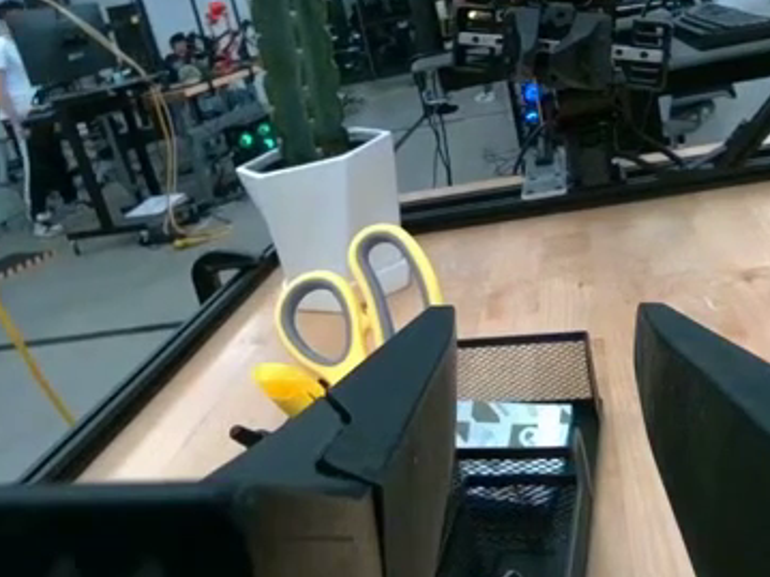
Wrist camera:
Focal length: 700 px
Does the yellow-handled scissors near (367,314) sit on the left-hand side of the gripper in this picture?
yes
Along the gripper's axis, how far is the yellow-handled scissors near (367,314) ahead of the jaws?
around 18 cm
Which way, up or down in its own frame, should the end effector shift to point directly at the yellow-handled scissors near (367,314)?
down
